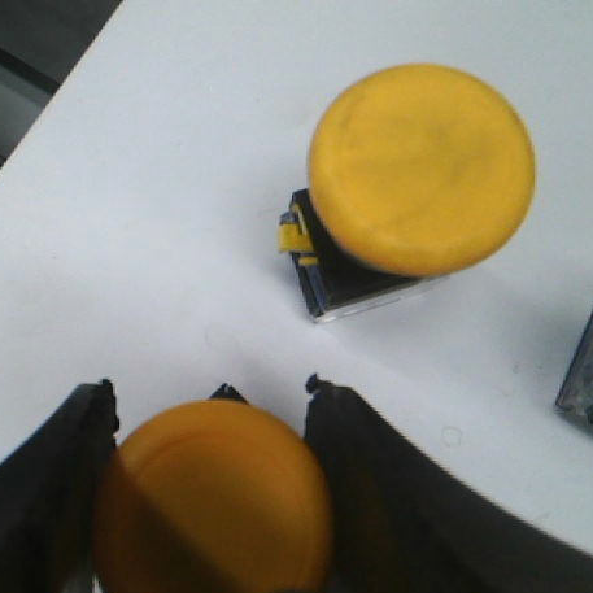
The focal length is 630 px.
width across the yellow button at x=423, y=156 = 0.037 metres
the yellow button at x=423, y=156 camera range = 0.108 metres
